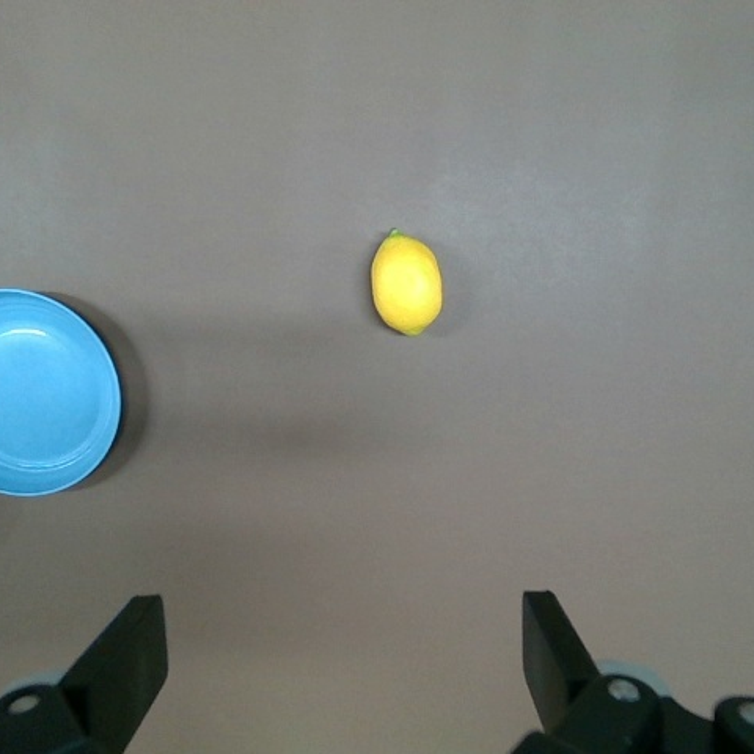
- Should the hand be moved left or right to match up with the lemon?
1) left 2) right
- 2)
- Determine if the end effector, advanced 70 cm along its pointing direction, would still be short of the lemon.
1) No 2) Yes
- 1)
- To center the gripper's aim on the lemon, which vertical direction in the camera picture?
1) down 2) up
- 2)
